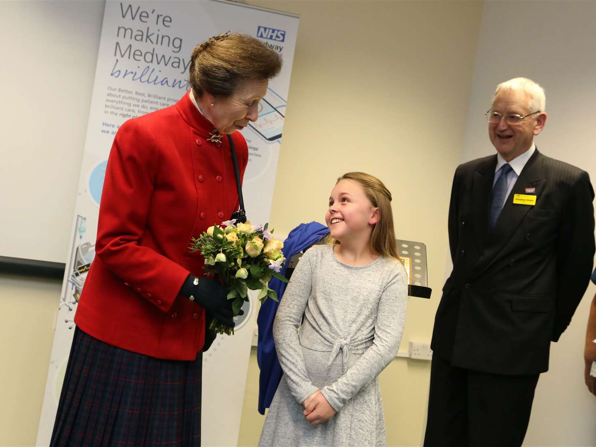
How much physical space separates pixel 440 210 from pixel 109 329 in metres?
2.87

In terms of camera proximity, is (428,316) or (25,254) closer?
(25,254)

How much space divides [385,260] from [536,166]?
30.8 inches

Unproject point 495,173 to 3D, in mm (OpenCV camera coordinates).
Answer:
(822, -207, 2535)

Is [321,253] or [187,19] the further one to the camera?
[187,19]

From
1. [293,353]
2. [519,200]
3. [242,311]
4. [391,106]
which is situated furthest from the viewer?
[391,106]

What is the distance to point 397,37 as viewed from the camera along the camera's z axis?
392 cm

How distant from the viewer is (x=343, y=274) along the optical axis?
2119 mm

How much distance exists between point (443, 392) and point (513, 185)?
0.91 metres

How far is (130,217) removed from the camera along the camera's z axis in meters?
1.57

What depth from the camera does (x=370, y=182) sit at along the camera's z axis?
87.6 inches

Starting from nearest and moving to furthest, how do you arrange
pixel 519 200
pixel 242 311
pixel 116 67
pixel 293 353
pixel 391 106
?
1. pixel 242 311
2. pixel 293 353
3. pixel 519 200
4. pixel 116 67
5. pixel 391 106

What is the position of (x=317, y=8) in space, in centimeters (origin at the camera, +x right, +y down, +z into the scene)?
(12, -133, 375)

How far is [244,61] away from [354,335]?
38.5 inches

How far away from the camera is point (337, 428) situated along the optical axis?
1972mm

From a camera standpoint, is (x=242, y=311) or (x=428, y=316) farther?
(x=428, y=316)

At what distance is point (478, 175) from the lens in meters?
2.58

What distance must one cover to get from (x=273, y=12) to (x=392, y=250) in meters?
1.79

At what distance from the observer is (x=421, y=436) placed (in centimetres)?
406

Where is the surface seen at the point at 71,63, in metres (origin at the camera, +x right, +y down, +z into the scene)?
(-1.26, -0.89, 3.35)

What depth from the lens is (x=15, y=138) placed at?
130 inches

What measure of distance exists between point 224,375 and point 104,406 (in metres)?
1.81

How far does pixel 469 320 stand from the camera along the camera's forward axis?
245 centimetres
